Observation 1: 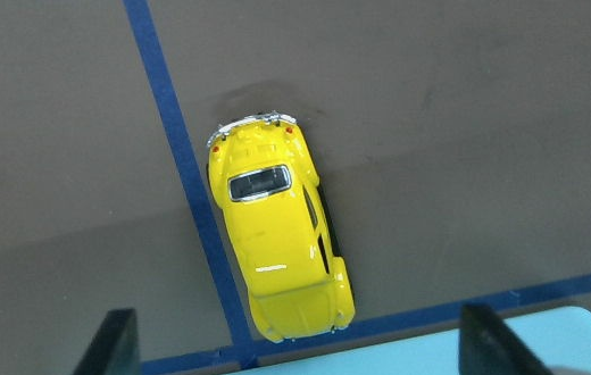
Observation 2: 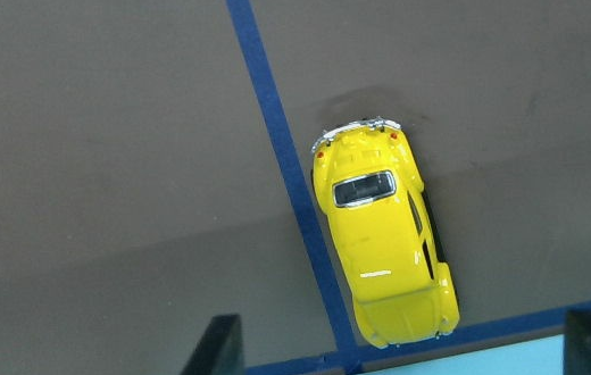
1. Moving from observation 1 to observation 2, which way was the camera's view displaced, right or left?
left
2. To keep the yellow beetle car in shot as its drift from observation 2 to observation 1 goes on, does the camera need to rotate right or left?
left
